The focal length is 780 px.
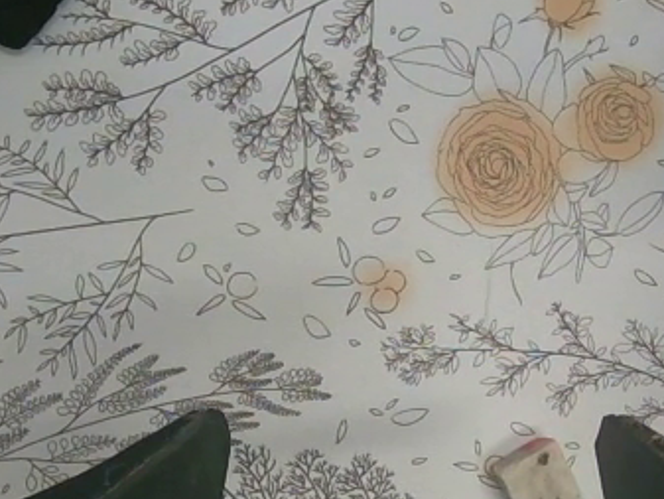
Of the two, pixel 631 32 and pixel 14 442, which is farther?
pixel 631 32

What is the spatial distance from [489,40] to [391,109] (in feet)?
0.122

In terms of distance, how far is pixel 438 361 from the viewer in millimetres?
230

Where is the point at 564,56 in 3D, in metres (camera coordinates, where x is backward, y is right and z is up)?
(-0.239, 0.072, 0.059)

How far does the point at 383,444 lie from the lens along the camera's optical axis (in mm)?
227

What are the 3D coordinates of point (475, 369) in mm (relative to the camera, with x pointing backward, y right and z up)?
(-231, 44, -37)

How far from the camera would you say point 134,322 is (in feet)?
0.730

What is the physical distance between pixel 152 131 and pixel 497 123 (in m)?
0.100

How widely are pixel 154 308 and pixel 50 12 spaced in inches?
3.22

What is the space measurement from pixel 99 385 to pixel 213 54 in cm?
9.8

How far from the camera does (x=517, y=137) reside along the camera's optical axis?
0.236m

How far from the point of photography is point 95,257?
8.75 inches

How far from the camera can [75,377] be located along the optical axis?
0.220 metres

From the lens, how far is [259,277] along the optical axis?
0.743ft

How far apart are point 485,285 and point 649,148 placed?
6.9cm

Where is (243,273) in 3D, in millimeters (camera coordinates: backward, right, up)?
(-226, -25, -7)

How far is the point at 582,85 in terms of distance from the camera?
9.40 inches

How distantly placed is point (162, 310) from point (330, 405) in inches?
2.16

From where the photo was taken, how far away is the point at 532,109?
0.237m
